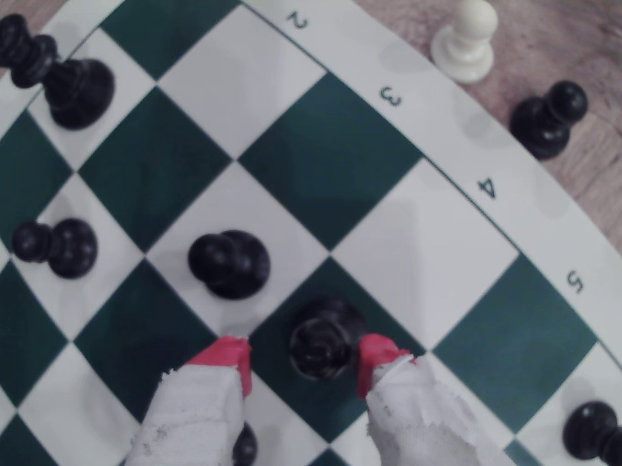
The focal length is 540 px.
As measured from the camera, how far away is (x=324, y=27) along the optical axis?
15.0cm

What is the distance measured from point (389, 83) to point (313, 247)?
51mm

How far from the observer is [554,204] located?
0.448 feet

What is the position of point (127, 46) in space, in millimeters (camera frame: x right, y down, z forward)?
(-60, -62, 156)

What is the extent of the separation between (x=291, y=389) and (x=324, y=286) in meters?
0.029

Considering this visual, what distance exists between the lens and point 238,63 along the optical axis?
0.495 ft

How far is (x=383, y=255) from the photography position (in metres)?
0.140

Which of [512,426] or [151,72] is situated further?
[151,72]

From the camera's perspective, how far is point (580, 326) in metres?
0.132

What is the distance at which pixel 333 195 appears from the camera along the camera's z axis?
0.143m

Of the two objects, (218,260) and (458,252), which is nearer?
(218,260)

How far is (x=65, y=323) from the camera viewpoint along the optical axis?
5.77 inches

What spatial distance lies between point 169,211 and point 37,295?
0.054 meters

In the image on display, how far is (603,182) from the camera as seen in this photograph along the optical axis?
137 millimetres

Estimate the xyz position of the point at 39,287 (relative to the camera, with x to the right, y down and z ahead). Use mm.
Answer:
(-86, 17, 149)

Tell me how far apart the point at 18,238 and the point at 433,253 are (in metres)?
0.110

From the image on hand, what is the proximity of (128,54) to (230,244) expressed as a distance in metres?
0.083

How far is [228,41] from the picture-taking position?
0.152m

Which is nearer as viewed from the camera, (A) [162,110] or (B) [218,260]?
(B) [218,260]

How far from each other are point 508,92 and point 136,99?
11.3 centimetres

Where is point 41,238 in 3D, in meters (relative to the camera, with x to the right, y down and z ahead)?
(-0.070, 0.001, 0.123)
